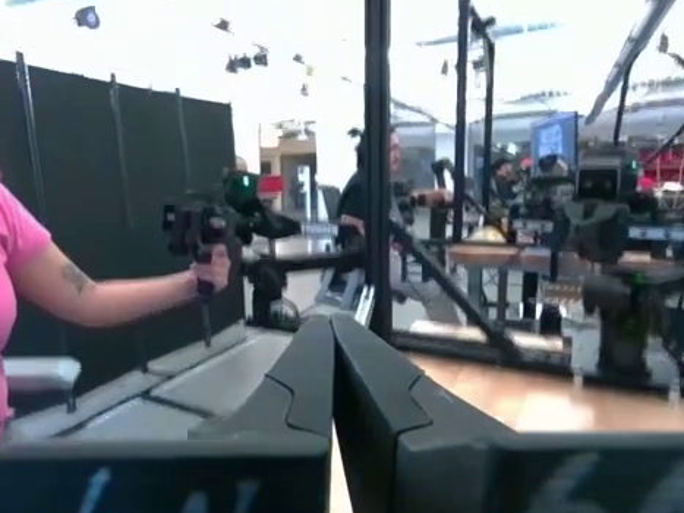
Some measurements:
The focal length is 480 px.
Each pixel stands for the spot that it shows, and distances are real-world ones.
[request] Could you work out the distance between the point at 173,103 and the point at 444,84? Tell me briefly.
[reply] Straight line: 2.42 meters.
[request] Camera-to-point at 300,367 range? Tell me briefly.
[reply] 0.08 meters or so.
[request] Compute the depth of the point at 548,87 in camera coordinates. Answer in a sentence.
[reply] I'd estimate 3.84 meters.
